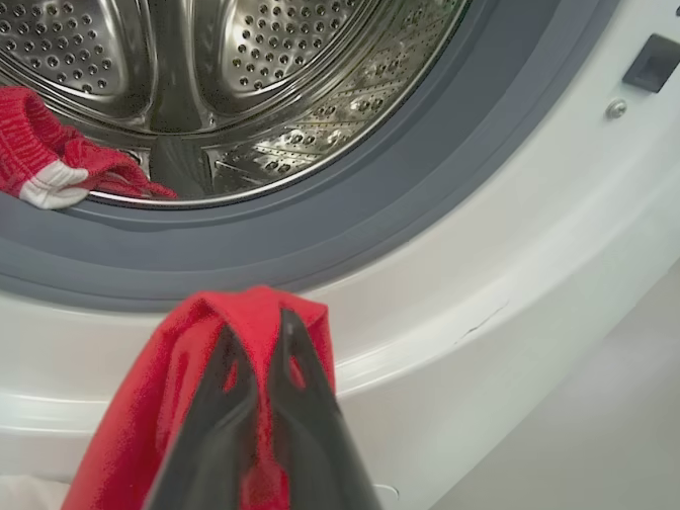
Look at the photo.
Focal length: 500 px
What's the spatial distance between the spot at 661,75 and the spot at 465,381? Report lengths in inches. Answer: 7.9
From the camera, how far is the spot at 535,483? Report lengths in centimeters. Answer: 69.1
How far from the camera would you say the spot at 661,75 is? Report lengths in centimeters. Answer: 23.5
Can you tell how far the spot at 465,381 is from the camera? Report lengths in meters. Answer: 0.337
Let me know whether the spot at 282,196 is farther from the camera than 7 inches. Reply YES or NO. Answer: YES
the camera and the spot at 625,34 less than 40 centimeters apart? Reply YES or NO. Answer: YES
